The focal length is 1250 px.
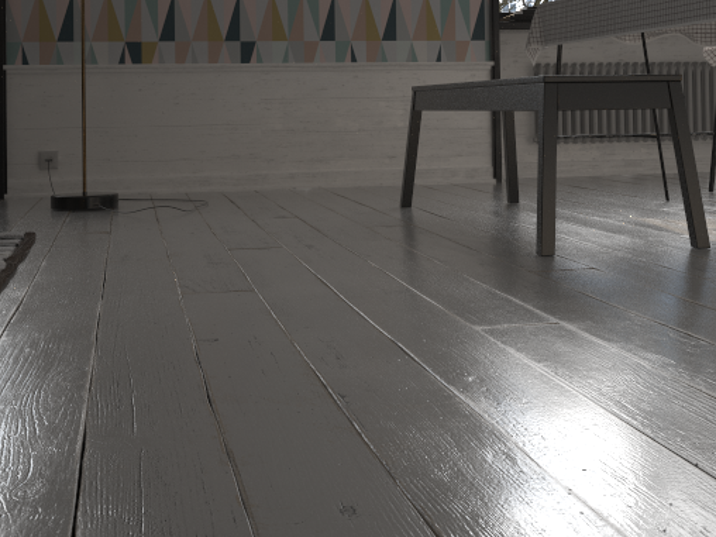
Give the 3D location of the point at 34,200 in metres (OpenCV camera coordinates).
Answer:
(-1.40, -0.30, 5.52)

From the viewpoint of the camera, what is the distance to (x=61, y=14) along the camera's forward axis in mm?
5673

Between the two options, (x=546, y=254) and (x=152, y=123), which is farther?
(x=152, y=123)

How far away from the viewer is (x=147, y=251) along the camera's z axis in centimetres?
347

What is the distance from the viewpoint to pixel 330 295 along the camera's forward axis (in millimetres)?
2620

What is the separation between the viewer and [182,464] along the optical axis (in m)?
1.42

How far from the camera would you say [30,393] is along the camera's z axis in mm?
1773

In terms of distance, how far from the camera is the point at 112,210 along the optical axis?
4.77 m

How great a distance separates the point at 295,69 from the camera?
5875 millimetres

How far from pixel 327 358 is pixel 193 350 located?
23 cm

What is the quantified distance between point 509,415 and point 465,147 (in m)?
4.58

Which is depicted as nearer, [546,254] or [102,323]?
[102,323]

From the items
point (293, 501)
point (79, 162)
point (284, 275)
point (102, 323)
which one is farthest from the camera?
point (79, 162)

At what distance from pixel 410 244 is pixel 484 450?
2.08 meters

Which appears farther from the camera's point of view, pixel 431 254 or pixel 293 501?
pixel 431 254

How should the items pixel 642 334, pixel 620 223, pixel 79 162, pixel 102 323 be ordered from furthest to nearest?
1. pixel 79 162
2. pixel 620 223
3. pixel 102 323
4. pixel 642 334

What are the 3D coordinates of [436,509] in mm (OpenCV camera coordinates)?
(75, 225, 1227)

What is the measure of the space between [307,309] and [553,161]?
982 millimetres

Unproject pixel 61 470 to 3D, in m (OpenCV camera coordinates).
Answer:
(-0.31, 0.21, 1.40)

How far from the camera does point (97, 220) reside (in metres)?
4.47

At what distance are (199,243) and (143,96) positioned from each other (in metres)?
2.31

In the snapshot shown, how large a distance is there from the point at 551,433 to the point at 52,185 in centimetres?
458

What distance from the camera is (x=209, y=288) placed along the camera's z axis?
275 cm
